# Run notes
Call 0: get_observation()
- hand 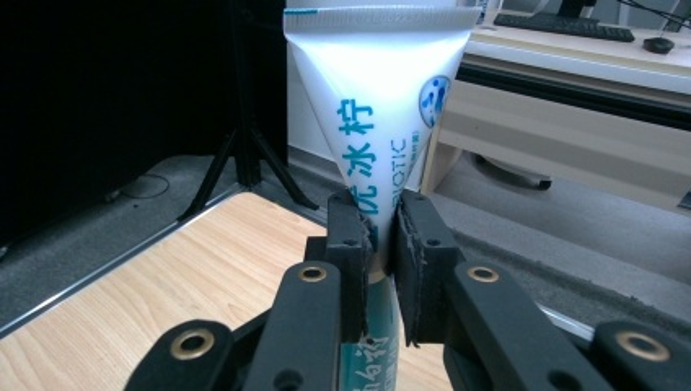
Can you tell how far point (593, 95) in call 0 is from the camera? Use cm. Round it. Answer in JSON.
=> {"estimate_cm": 79}
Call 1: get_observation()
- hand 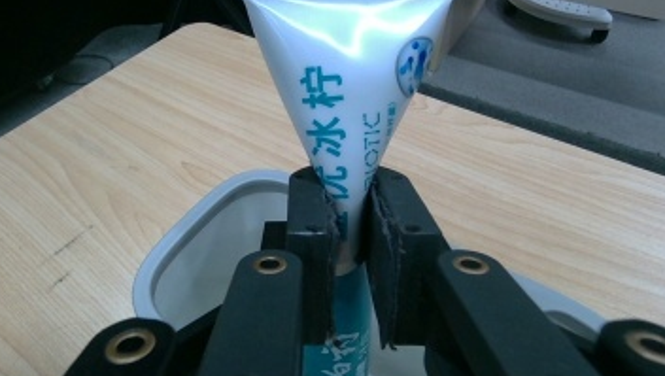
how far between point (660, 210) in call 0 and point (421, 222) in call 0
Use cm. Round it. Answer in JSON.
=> {"estimate_cm": 214}
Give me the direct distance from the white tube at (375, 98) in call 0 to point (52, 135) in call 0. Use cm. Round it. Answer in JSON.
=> {"estimate_cm": 149}
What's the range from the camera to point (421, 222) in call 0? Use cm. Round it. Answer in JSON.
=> {"estimate_cm": 9}
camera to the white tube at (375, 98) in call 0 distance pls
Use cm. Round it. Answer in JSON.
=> {"estimate_cm": 8}
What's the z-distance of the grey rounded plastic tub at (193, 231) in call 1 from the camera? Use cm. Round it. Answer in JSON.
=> {"estimate_cm": 15}
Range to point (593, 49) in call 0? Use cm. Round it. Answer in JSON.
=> {"estimate_cm": 101}
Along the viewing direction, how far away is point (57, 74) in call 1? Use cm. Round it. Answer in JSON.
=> {"estimate_cm": 143}
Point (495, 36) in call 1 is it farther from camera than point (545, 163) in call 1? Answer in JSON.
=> {"estimate": true}
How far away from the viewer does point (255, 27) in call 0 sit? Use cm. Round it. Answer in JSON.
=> {"estimate_cm": 128}
